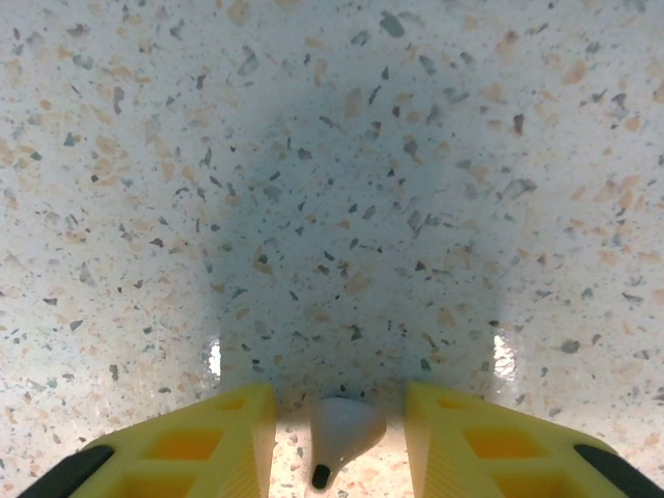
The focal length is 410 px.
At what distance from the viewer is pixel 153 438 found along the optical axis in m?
0.067

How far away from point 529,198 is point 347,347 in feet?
0.159

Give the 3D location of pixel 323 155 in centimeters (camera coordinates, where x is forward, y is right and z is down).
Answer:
(7.9, -0.2, -1.9)

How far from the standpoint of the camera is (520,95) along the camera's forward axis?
2.90 inches

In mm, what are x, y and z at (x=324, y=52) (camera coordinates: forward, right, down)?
(74, -2, -37)

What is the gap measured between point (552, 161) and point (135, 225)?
8.5 cm

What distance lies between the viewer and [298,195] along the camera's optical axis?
8.2 cm

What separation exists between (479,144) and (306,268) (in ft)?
0.138

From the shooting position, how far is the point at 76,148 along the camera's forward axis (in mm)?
83

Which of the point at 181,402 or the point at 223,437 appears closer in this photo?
the point at 223,437

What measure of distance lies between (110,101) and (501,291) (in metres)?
0.088

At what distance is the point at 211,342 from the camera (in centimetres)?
9.2

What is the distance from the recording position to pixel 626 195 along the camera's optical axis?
7.7 cm

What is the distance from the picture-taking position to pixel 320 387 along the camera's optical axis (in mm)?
93

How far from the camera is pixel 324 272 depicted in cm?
8.6

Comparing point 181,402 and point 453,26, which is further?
point 181,402
